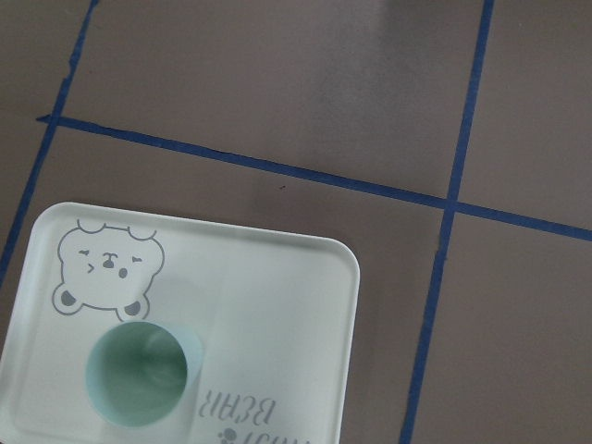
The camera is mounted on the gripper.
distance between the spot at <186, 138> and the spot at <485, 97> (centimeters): 29.8
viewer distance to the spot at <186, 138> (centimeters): 42.2
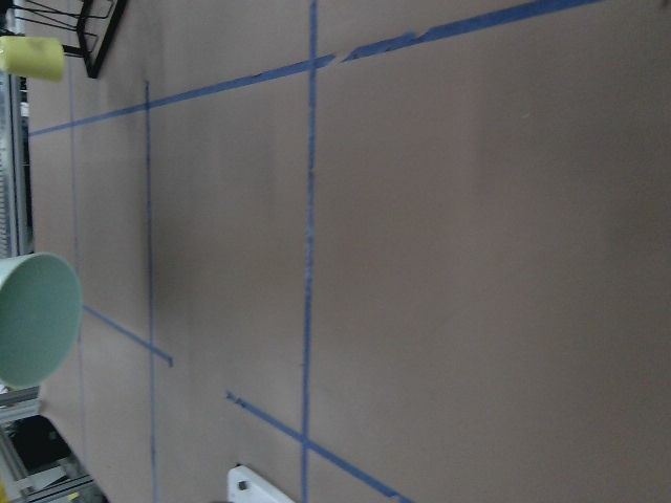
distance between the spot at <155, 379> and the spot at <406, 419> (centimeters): 53.8
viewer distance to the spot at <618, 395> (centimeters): 29.6
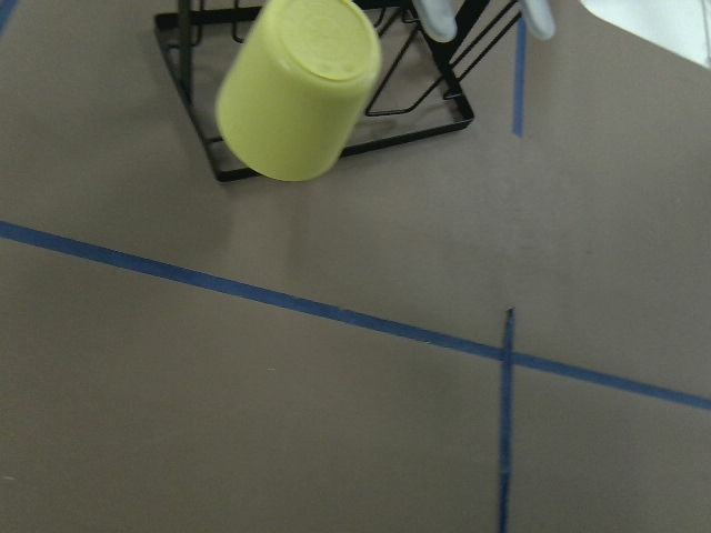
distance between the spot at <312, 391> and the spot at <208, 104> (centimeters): 22.5
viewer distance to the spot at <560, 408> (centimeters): 40.1
